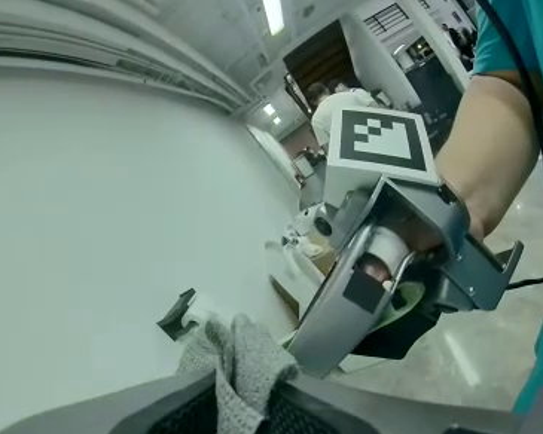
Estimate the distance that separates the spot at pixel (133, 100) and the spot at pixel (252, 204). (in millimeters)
1340 mm

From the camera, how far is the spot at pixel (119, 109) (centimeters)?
122.9 cm

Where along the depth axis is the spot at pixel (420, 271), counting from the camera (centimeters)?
13.1 cm

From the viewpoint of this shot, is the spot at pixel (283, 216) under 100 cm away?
no

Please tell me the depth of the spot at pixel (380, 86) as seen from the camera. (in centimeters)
356.5 cm

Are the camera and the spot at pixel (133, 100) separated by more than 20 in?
yes

